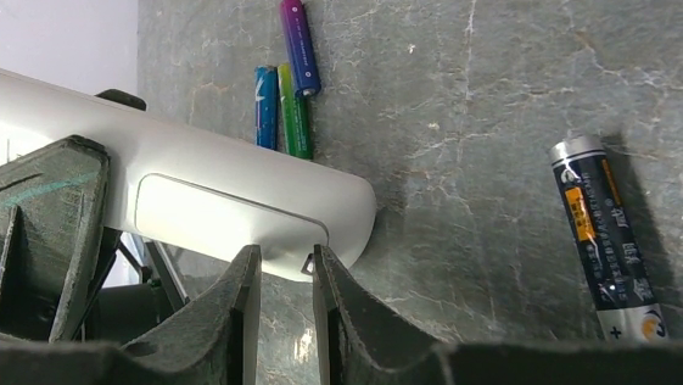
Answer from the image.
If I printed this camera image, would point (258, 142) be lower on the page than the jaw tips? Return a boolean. False
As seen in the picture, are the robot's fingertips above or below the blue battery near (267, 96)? Below
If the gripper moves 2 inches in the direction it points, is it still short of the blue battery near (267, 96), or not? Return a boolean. True
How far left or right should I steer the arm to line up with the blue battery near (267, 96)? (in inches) Left: 0.3 inches
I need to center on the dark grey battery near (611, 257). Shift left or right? Right
